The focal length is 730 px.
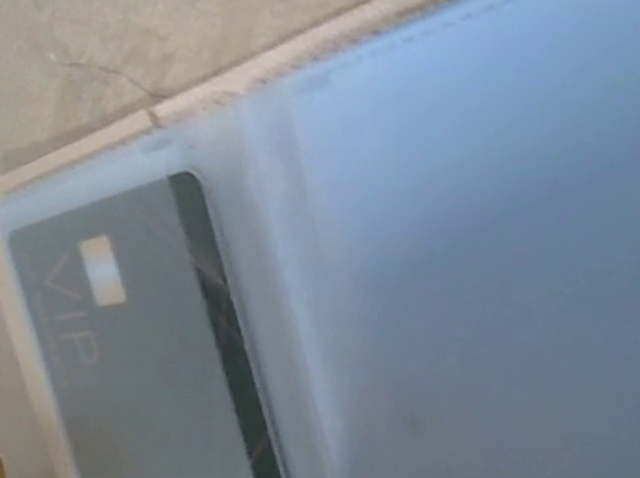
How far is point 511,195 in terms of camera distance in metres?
0.073

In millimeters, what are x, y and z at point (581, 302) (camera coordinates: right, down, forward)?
(25, 6, 71)

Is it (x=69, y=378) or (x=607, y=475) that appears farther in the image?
(x=69, y=378)

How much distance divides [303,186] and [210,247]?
1.7cm

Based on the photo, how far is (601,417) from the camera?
7.2cm

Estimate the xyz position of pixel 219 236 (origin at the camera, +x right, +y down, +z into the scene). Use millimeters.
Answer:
(-13, 0, 96)

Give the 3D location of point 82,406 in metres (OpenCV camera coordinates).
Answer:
(-0.042, 0.030, 0.126)

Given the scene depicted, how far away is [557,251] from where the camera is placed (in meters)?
0.072

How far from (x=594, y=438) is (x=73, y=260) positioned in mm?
84

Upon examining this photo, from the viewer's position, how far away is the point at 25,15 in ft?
0.432

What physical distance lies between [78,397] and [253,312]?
0.049 metres

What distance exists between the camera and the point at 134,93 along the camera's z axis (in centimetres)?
11.5

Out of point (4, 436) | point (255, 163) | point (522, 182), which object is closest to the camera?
point (522, 182)

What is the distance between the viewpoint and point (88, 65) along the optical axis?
0.401 ft

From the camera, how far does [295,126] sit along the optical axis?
8.9 centimetres

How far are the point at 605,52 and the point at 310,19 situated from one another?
0.037 m

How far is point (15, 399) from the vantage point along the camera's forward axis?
0.556ft

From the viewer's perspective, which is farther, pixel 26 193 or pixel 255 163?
pixel 26 193

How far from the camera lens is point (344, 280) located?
86mm

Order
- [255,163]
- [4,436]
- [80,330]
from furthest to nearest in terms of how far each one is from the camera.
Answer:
[4,436]
[80,330]
[255,163]

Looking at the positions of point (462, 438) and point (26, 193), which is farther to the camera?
point (26, 193)

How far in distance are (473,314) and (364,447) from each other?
0.025 m

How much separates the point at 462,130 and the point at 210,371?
0.050 meters
